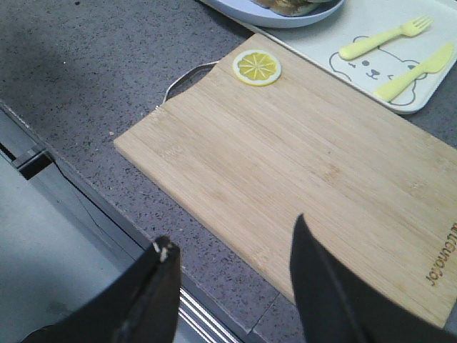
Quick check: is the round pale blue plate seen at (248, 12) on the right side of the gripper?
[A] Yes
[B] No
A
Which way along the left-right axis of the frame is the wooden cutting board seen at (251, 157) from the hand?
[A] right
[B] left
A
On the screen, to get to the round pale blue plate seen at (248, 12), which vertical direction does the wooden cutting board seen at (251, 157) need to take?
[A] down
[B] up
B
